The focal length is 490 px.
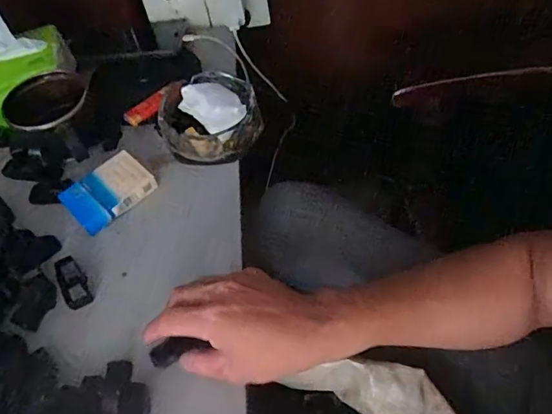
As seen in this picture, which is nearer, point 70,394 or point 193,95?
point 70,394

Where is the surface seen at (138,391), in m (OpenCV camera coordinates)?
(-0.114, 0.153, 0.410)

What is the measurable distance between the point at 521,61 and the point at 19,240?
2.439ft

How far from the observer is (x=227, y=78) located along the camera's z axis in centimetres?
58.0

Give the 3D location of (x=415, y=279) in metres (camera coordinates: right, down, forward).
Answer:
(0.124, 0.065, 0.440)

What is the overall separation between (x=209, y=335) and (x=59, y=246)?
0.235 metres

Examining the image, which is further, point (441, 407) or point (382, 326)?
point (441, 407)

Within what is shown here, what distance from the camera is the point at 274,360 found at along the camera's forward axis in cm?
37.7

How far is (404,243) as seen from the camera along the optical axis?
21.62 inches

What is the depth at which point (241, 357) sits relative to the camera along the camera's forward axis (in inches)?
14.84

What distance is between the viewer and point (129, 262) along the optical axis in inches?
19.74

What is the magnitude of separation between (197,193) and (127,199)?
75 mm

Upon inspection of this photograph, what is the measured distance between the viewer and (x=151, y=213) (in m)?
0.532

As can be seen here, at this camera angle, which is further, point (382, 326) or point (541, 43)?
point (541, 43)

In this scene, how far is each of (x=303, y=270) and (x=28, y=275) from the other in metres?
0.278

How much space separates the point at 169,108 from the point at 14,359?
12.20 inches

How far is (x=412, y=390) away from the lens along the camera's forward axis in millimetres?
455

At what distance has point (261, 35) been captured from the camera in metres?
0.750

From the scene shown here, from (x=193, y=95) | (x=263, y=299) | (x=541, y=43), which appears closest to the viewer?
(x=263, y=299)

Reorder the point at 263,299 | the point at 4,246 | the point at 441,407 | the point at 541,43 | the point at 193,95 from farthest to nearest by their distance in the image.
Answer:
the point at 541,43 > the point at 193,95 > the point at 4,246 > the point at 441,407 > the point at 263,299

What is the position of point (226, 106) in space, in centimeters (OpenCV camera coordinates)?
(-5.5, -11.0, 54.3)

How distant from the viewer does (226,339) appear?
0.374 m

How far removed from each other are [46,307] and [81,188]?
5.19 inches
